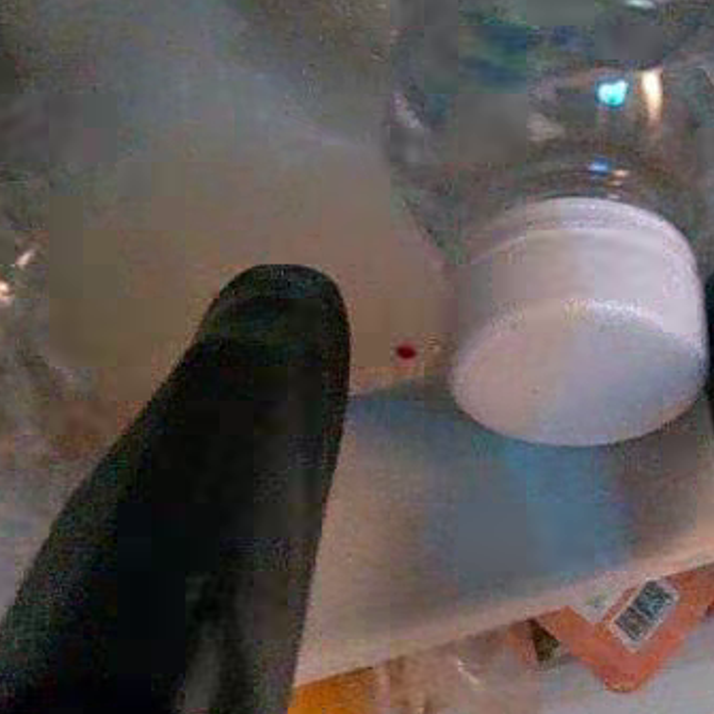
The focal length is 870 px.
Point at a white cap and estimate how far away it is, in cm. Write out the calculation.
Position in the image: (574, 327)
Edge pixels: (456, 311), (705, 332)
Size in the image = sqrt((705 - 456)^2 + (332 - 311)^2) = 250 px
Real size: about 2.6 cm
Depth = focal length * real size / size in the image = 870 * 2.6 / 250 = 9.0 cm
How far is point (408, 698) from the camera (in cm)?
28.2
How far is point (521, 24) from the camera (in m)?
0.117
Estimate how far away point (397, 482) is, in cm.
11.1
